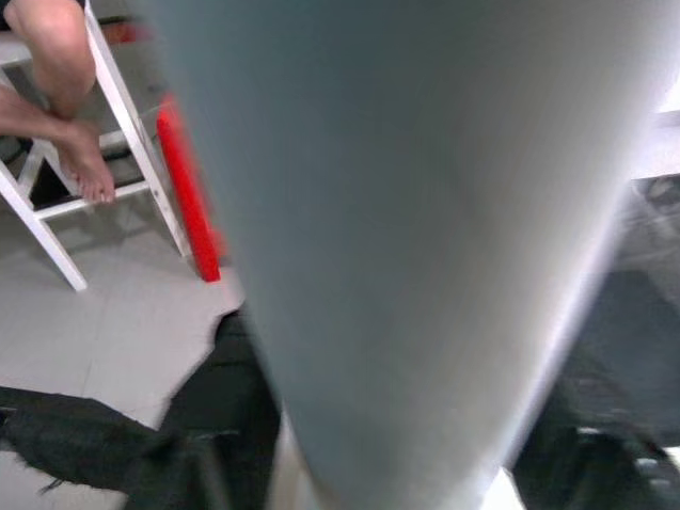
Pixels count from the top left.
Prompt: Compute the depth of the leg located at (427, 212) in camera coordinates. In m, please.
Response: 0.04 metres.

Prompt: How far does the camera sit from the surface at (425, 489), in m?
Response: 0.06 metres.

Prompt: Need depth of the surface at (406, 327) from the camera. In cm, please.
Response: 5 centimetres.

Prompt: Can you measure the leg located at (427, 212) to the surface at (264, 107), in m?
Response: 0.02 metres.

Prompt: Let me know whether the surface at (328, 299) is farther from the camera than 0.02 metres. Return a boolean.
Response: True

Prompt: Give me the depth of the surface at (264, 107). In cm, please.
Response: 4 centimetres.

